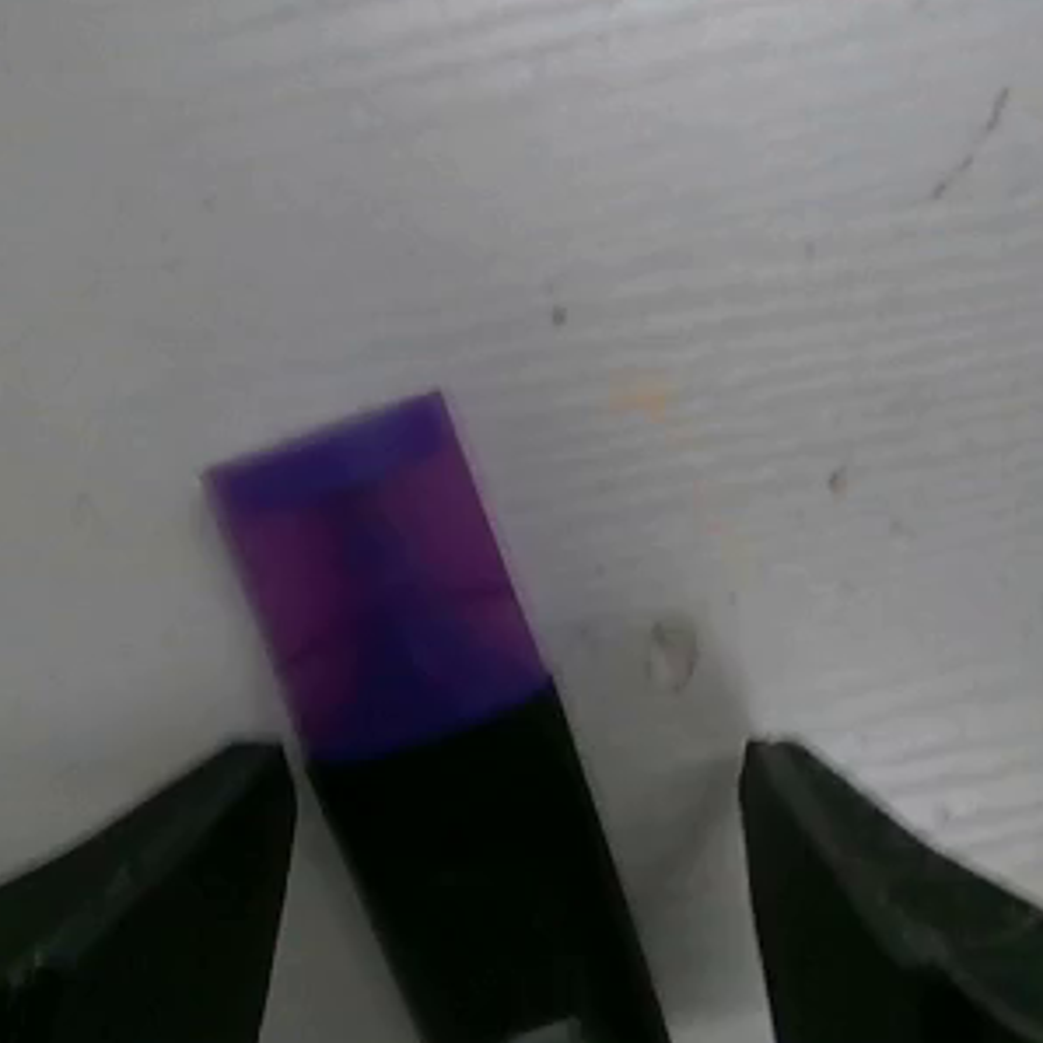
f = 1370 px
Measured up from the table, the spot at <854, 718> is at 0.0 cm.
